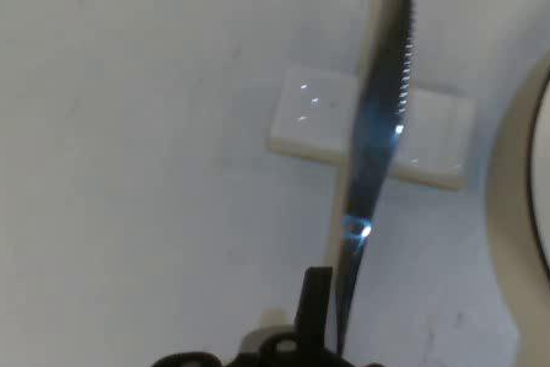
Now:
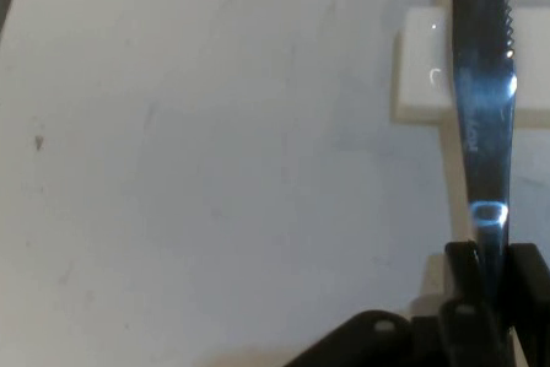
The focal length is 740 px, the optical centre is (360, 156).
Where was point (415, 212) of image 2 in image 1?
[269, 225]
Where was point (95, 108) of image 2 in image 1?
[29, 97]
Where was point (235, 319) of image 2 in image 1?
[107, 286]
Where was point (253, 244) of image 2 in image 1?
[135, 229]
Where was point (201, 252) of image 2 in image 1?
[91, 228]
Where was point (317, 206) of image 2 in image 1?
[192, 207]
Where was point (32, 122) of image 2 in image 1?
out of view
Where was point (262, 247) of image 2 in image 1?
[141, 232]
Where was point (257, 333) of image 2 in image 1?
[122, 300]
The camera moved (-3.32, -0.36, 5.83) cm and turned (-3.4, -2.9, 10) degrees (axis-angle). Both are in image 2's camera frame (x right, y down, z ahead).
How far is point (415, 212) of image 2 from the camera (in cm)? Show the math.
Same point in image 1: (269, 225)
Lens distortion: small
Without the rotation = (269, 225) rotated by (3.4, 2.9, -10) degrees = (316, 192)
Shift in x = 316 − 415 = -99 px
Pixels from centre = 316 − 360 = -44 px
Depth = (focal length × move right − pixels from centre × move ahead) / shift = (740 × (-3.32) − (-44) × 5.83) / (-99) = (-2456.8 − (-256.52)) / (-99) = -2200.28 / (-99) = 22.2 cm
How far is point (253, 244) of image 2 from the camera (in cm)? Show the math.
Same point in image 1: (135, 229)
Lens distortion: small
Without the rotation = (135, 229) rotated by (3.4, 2.9, -10) degrees = (188, 218)
Shift in x = 188 − 253 = -65 px
Pixels from centre = 188 − 360 = -172 px
Depth = (focal length × move right − pixels from centre × move ahead) / shift = (740 × (-3.32) − (-172) × 5.83) / (-65) = (-2456.8 − (-1002.76)) / (-65) = -1454.04 / (-65) = 22.4 cm
